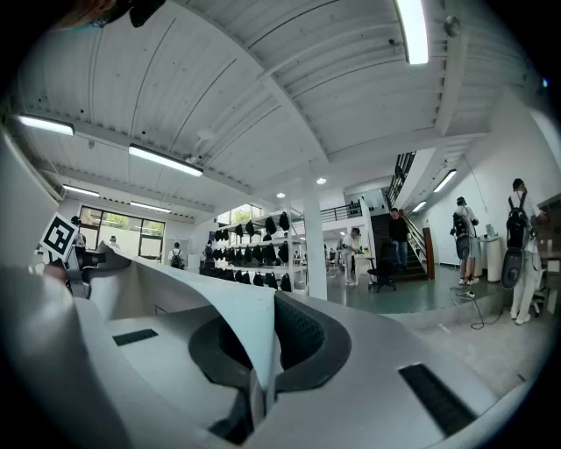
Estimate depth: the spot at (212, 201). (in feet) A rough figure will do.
The camera is 12 feet from the spot at (212, 201).

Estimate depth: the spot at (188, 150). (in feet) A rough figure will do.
The camera is 6 feet from the spot at (188, 150).

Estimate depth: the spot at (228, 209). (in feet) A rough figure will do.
The camera is 12 feet from the spot at (228, 209).

